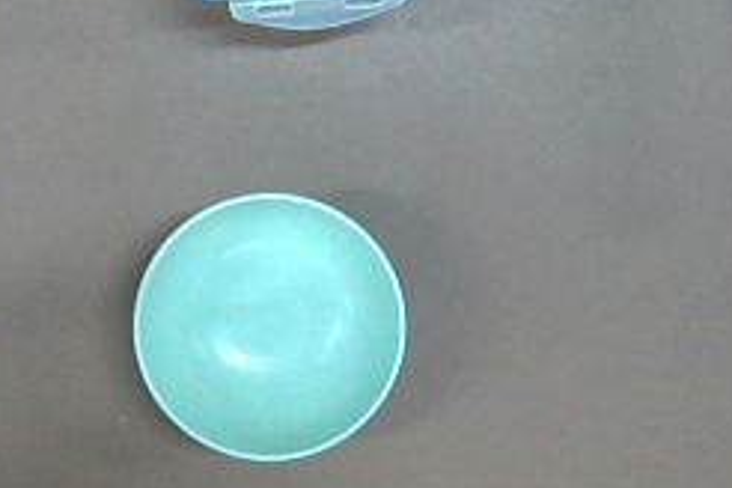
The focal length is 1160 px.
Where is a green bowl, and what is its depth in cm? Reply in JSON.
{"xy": [272, 319], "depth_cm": 62.2}
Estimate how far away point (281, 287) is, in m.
0.62
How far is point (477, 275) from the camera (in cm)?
62.3
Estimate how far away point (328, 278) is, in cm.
61.8
